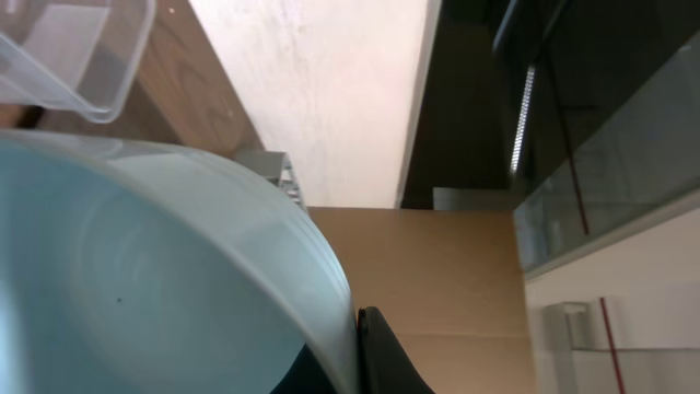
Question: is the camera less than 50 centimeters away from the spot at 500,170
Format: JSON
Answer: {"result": false}

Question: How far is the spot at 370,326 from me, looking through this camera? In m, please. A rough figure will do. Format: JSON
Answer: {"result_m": 0.08}

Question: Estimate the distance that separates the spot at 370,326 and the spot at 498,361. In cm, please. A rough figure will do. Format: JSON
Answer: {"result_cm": 116}

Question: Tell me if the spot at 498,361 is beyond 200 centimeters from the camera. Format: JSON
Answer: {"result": false}

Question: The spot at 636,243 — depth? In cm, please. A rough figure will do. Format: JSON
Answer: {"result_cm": 143}

